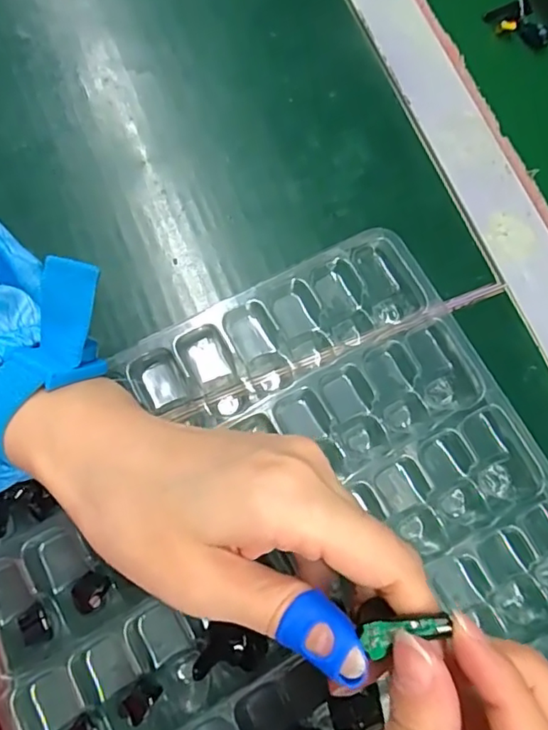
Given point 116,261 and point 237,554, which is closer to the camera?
point 237,554

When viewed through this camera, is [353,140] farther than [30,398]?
Yes

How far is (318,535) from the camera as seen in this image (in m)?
0.155

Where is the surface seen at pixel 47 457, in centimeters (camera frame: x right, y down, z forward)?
(-7.6, 3.1, 18.5)

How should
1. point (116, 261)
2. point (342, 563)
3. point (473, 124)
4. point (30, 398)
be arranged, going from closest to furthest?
point (342, 563), point (30, 398), point (116, 261), point (473, 124)

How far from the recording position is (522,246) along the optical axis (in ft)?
1.018

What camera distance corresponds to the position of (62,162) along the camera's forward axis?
11.92 inches

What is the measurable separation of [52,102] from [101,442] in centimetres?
22.8

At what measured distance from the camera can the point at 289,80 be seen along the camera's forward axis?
1.076 ft

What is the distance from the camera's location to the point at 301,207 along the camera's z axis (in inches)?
12.15

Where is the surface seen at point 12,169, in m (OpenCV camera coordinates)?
(-0.147, -0.110, 0.303)

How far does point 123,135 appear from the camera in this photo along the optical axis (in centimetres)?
30.7

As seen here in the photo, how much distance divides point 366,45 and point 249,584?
1.051 ft

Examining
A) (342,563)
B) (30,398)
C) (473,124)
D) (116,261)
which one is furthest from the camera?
(473,124)

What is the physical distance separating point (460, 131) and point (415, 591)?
271mm

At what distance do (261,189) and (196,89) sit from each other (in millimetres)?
74

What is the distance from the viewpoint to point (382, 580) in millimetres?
160

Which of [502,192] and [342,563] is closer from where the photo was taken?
[342,563]

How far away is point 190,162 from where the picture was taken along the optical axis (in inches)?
12.08

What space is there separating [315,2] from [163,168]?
0.502ft

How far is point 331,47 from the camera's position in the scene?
33.4 centimetres

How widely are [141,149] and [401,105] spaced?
157 millimetres

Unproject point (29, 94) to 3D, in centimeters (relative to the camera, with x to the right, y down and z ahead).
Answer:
(-14.1, -15.6, 30.9)
